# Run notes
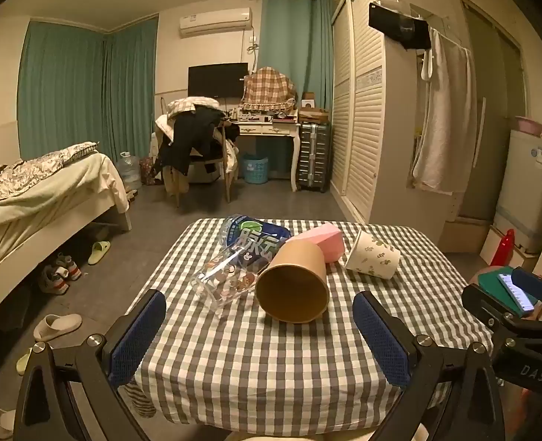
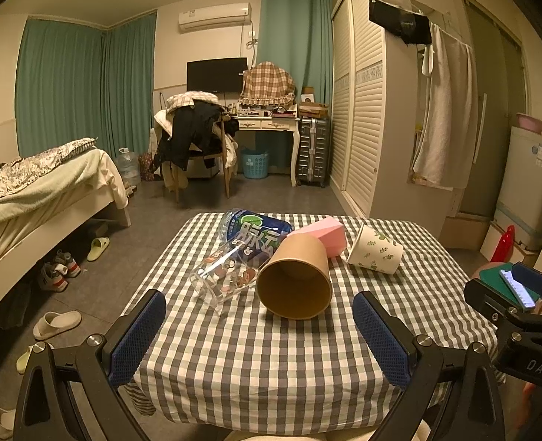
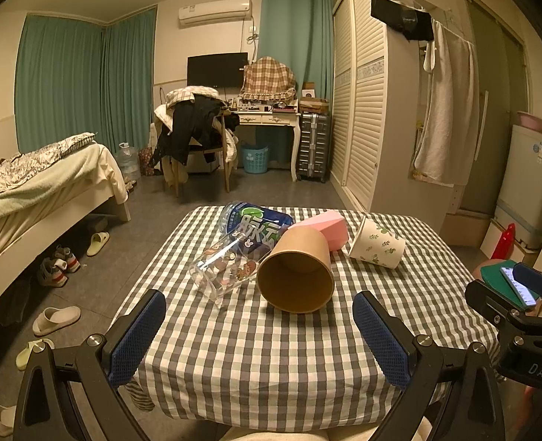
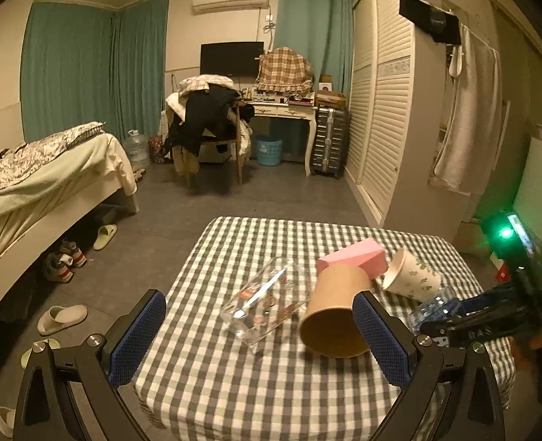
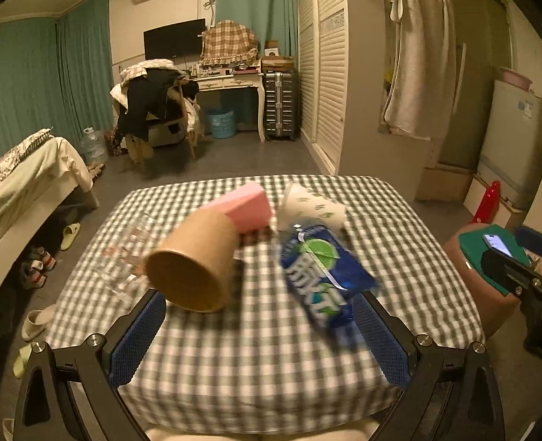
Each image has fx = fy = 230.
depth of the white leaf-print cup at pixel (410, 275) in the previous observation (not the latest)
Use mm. 273
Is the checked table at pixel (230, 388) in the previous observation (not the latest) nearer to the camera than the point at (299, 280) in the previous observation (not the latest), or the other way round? checked table at pixel (230, 388) in the previous observation (not the latest)
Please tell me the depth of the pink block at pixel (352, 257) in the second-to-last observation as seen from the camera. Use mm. 299
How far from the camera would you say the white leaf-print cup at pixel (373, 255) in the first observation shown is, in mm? 322
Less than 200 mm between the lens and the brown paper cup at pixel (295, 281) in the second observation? no
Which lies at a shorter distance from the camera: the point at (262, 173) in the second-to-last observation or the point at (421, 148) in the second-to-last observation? point at (421, 148) in the second-to-last observation
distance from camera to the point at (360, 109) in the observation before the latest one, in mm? 1811
